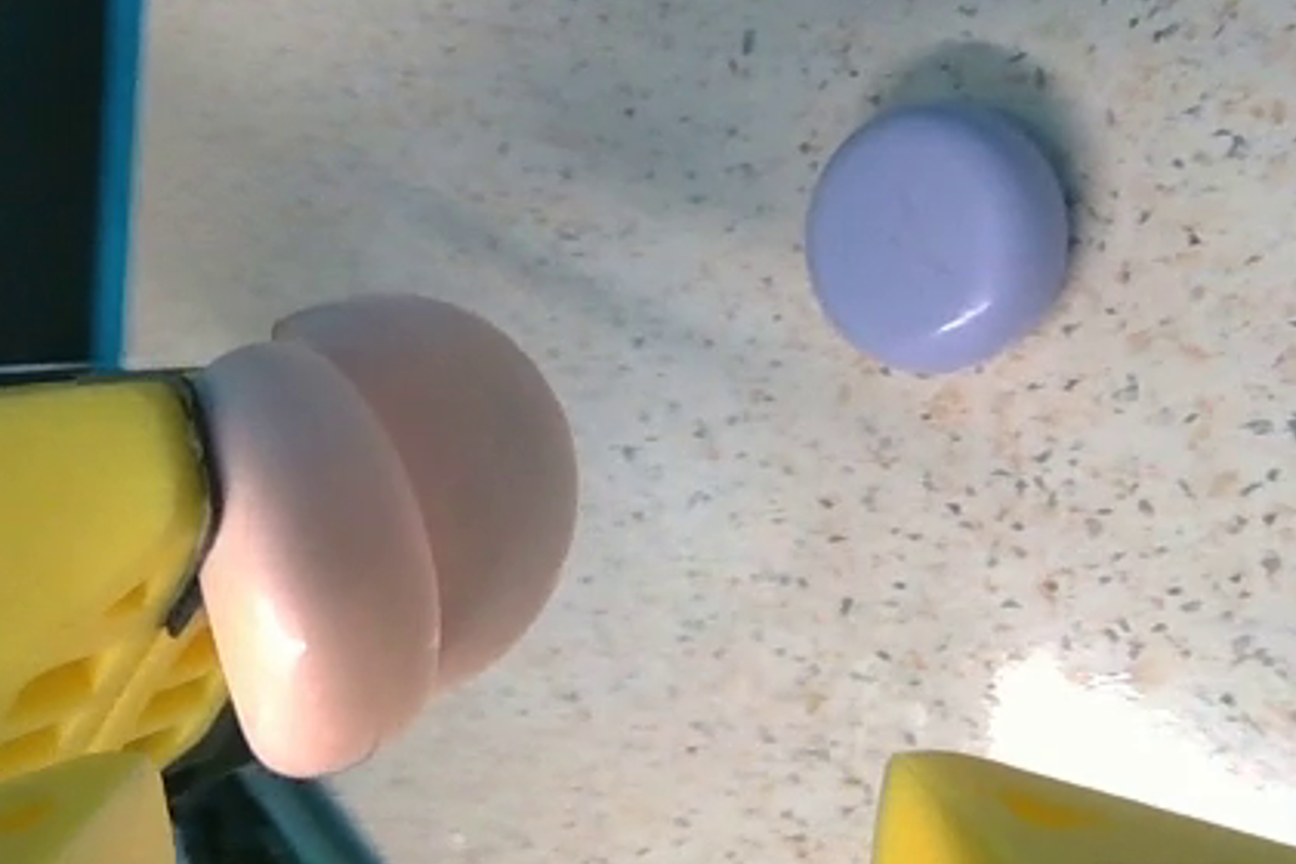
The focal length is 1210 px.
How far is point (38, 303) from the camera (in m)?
0.680
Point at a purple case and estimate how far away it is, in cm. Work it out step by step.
Pixel: (939, 236)
Edges: (938, 103), (938, 374)
Size in pixels = 374 - 103 = 271 px
Actual size ~ 4.8 cm
Distance = focal length * actual size / size in pixels = 1210 * 4.8 / 271 = 21.4 cm
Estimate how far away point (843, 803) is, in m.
0.259
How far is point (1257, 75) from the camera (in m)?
0.185
